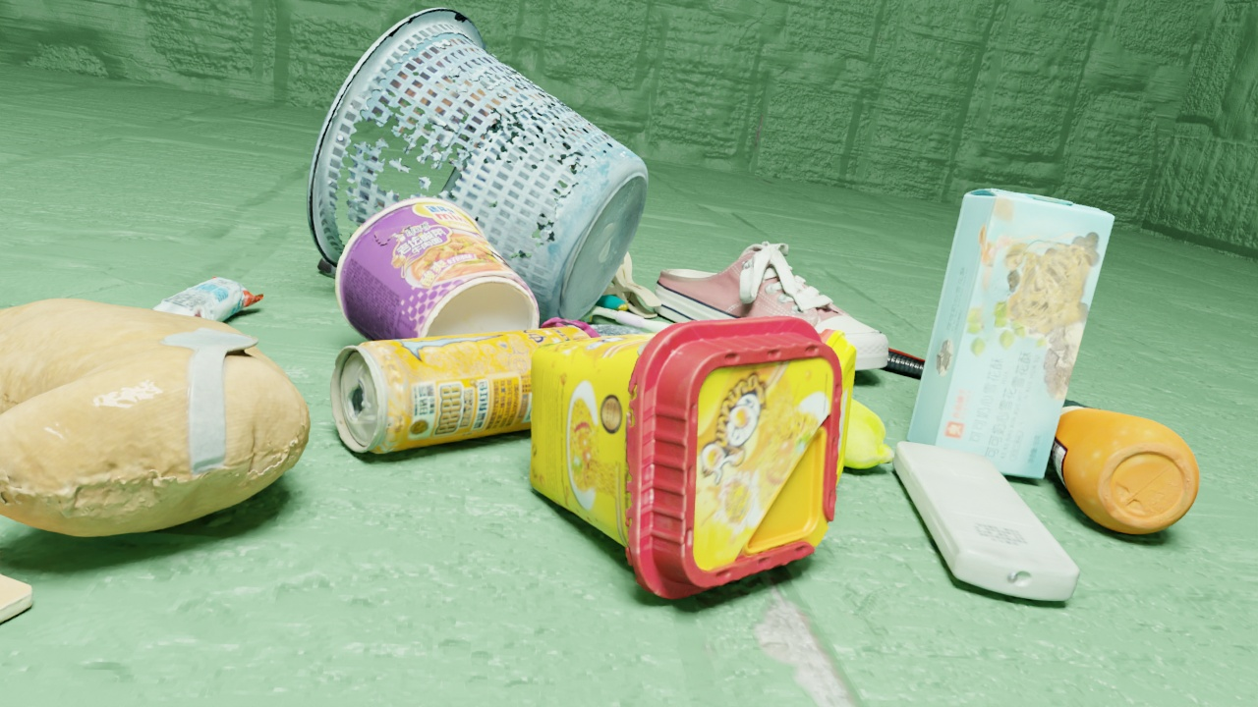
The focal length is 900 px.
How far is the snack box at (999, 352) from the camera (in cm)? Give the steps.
Edge pixels: (1068, 200), (1000, 472)
True size ~ 17.7 cm
Size in the image = sqrt((1068 - 1000)**2 + (472 - 200)**2) = 280 px
Depth = focal length * true size / size in the image = 900 * 17.7 / 280 = 56.9 cm
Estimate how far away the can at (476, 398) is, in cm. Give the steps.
Edge pixels: (337, 359), (589, 337)
True size ~ 14.0 cm
Size in the image = sqrt((589 - 337)**2 + (359 - 337)**2) = 253 px
Depth = focal length * true size / size in the image = 900 * 14.0 / 253 = 49.8 cm
